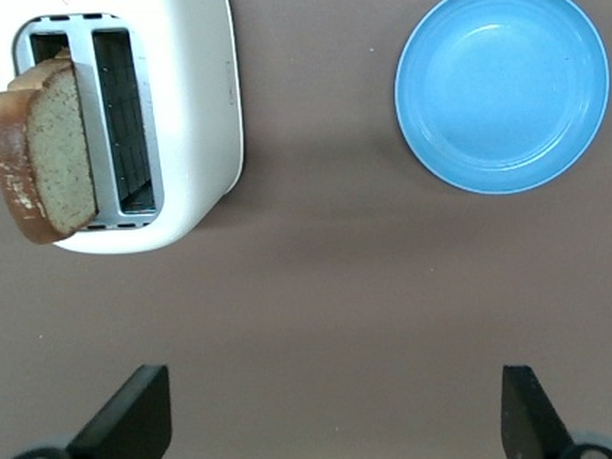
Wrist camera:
Prompt: Seen through the front of a slide of this image, which side holds the blue plate at pixel (503, 69), left or right?
Response: right

Prompt: If someone crossed the toaster over to the gripper's opposite side, would it move right or left as seen by the camera?
Response: right

